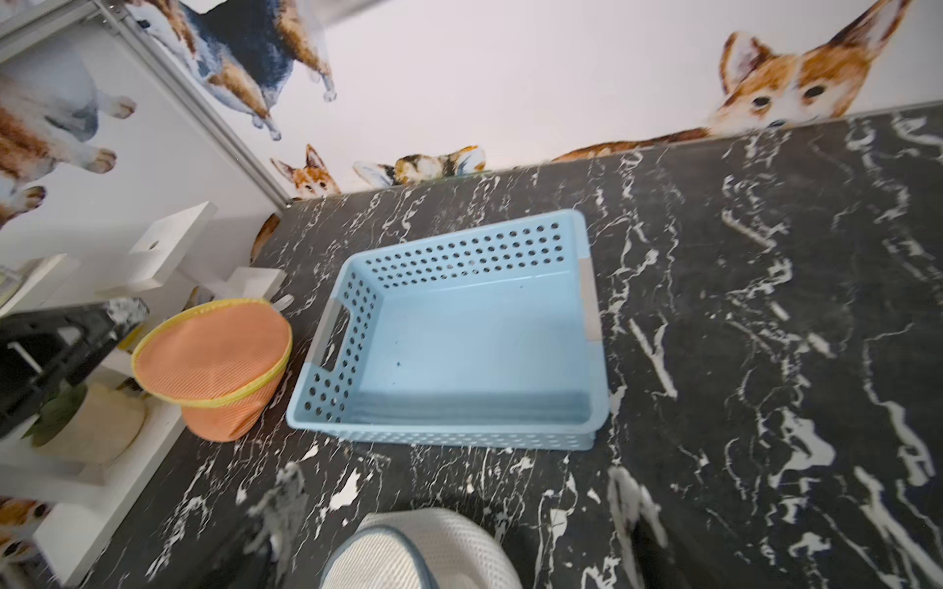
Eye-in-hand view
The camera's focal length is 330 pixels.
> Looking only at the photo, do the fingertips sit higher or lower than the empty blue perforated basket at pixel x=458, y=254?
lower
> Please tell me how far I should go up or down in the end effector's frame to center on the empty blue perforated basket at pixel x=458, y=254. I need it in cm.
down 5.0
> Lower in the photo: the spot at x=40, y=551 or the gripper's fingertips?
the spot at x=40, y=551
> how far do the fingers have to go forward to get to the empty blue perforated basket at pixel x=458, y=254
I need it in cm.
32.8
